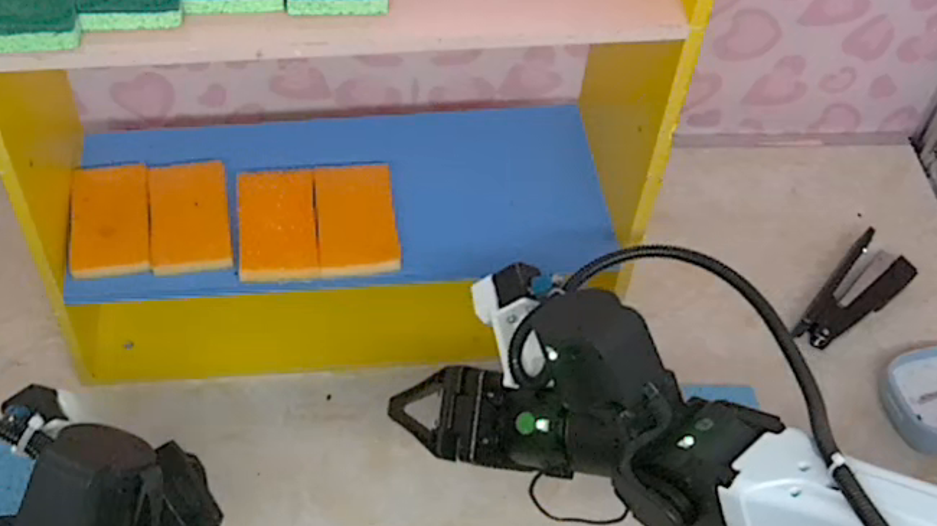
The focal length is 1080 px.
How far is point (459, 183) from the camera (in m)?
0.989
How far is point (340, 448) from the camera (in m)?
0.990
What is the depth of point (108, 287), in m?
0.934
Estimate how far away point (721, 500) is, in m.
0.606
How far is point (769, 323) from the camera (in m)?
0.712
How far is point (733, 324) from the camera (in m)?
1.085
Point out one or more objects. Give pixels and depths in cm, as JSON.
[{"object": "black clip tool", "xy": [831, 314], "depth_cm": 105.0}]
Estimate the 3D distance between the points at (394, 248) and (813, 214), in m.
0.528
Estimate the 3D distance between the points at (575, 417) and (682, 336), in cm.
40.5
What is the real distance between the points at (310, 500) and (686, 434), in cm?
41.0
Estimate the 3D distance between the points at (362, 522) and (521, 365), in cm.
28.8
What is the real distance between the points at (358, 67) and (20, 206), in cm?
46.9
